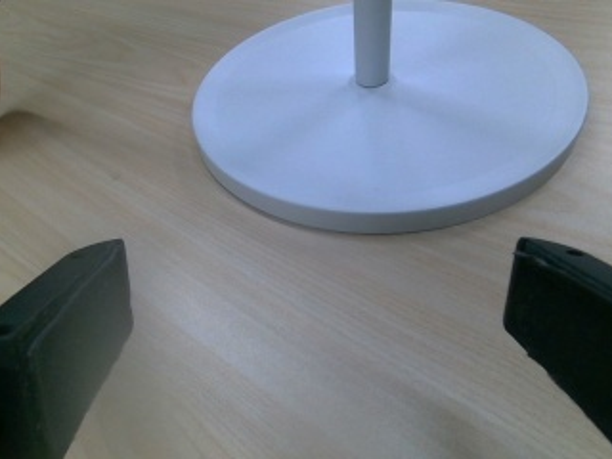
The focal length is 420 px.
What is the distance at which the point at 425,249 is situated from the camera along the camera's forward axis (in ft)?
0.558

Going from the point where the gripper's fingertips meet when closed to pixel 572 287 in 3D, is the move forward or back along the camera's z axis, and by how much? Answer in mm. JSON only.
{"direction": "back", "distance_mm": 35}

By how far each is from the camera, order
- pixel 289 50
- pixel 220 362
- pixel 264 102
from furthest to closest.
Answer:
pixel 289 50
pixel 264 102
pixel 220 362

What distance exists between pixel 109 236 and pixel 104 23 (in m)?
0.281

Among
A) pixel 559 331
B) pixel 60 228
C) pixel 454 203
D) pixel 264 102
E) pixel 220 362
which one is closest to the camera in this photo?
pixel 559 331

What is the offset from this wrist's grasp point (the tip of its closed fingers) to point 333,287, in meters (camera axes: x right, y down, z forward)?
(0.009, 0.016, 0.050)

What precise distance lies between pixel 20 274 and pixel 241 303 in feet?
0.358

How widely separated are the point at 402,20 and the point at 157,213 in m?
0.205

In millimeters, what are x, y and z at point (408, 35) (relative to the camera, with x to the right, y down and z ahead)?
(64, -122, 264)

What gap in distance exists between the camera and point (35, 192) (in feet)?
0.727

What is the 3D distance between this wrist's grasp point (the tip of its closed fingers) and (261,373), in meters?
0.056

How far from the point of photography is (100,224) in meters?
0.199

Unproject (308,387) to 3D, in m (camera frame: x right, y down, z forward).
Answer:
(0.001, 0.053, 0.139)

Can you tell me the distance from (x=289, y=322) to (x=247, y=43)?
0.211 meters

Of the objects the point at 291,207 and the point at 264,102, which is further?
the point at 264,102

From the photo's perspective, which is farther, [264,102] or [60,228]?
[264,102]

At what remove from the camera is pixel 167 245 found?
186mm

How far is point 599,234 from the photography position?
0.546 ft

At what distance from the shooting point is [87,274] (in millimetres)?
71

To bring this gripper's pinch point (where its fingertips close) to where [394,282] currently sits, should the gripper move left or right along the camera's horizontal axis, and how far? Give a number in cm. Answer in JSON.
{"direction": "right", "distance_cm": 3.2}

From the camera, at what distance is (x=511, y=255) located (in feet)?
0.539

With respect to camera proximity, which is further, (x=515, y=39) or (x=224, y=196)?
(x=515, y=39)

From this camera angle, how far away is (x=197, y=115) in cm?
23.2

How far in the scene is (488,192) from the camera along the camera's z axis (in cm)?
17.1

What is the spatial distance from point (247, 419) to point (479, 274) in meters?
0.099

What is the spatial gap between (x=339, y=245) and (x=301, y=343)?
46 millimetres

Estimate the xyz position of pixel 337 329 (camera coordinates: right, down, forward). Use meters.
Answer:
(0.011, 0.036, 0.151)
